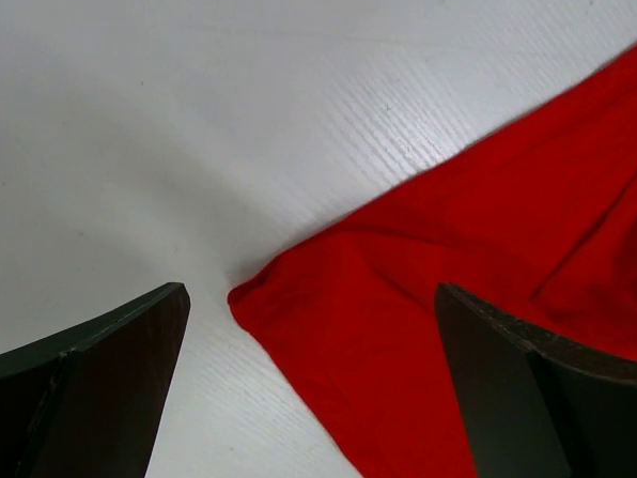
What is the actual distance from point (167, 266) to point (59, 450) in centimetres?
12.2

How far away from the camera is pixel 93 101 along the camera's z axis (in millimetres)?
175

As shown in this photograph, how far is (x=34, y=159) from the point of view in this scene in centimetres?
17.6

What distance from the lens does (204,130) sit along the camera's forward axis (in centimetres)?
18.6

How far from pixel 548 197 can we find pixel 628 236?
6.1 centimetres

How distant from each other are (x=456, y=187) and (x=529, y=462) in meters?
0.153

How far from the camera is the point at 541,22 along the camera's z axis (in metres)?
0.204

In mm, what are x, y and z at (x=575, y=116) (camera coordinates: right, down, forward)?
(135, -65, 216)

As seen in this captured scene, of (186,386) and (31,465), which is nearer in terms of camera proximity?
(31,465)

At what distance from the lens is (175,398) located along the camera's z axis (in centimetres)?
21.1

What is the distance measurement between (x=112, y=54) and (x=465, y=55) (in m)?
0.158

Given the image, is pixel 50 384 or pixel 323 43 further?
pixel 323 43

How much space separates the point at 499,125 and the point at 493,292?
90 millimetres

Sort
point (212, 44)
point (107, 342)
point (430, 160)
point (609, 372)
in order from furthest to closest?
point (430, 160) → point (212, 44) → point (107, 342) → point (609, 372)

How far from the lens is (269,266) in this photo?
204mm

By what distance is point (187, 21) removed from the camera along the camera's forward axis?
175 mm

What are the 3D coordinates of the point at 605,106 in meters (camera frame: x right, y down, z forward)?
(0.152, -0.070, 0.218)

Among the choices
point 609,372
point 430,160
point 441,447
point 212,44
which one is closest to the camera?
point 609,372

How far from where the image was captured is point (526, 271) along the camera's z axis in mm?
232

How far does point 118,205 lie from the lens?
0.186 m

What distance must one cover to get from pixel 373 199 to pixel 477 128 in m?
0.064

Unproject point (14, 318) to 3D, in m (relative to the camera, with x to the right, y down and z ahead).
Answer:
(-0.137, 0.036, 0.188)

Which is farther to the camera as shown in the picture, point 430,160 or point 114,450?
point 430,160
